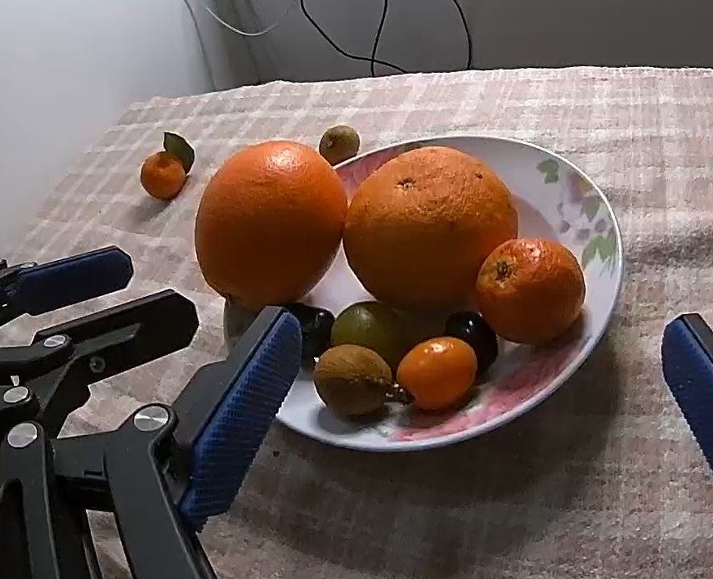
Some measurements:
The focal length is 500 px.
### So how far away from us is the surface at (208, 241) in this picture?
That's 20.3 centimeters.

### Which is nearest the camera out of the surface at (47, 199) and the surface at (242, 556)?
I'd say the surface at (242, 556).

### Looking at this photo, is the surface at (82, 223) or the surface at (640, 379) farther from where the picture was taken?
The surface at (82, 223) is farther.

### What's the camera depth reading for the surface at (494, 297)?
The camera is 17.0 centimeters from the surface at (494, 297).

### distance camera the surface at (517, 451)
17.8 centimeters.

